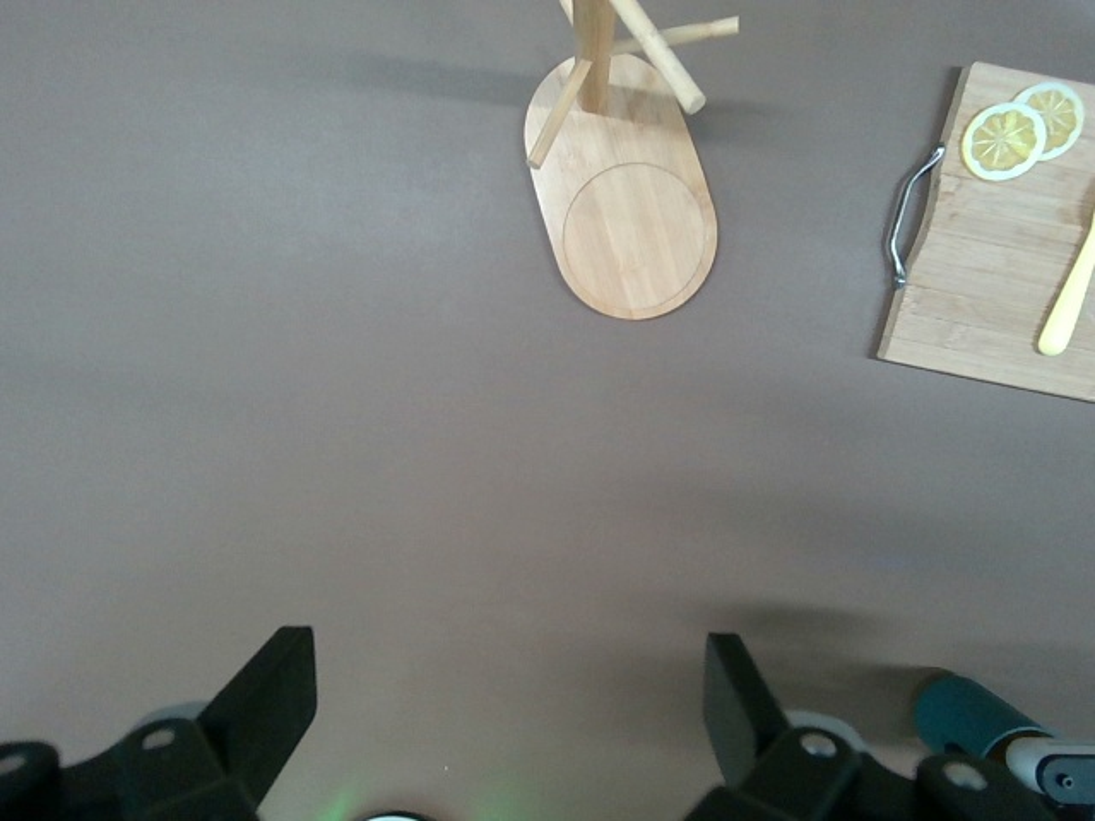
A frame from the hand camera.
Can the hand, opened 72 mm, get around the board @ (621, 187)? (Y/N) N
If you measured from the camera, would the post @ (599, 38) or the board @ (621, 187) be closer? post
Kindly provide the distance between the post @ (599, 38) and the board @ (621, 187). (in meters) 0.175
